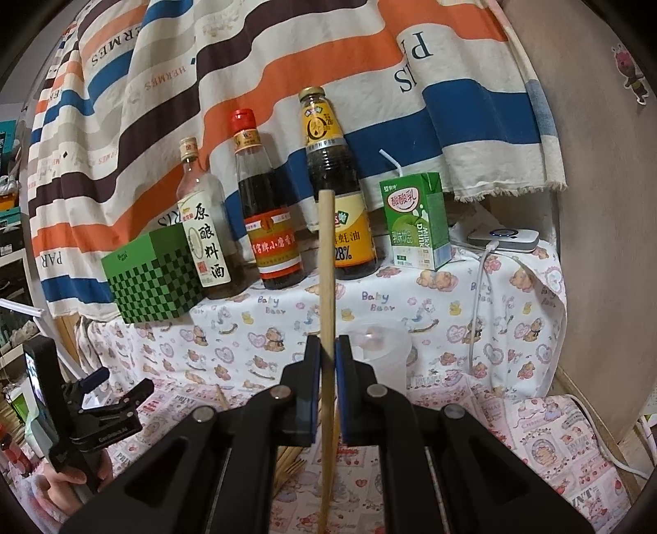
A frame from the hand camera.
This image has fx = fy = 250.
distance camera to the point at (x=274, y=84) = 26.0 centimeters
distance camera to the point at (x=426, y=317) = 27.9 centimeters
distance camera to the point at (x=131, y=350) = 40.0 centimeters
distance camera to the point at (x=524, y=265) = 22.8 centimeters
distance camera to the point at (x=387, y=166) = 30.1 centimeters
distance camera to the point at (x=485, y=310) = 26.3 centimeters
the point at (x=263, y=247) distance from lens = 31.7 centimeters
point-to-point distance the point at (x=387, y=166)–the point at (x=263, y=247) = 19.5 centimeters
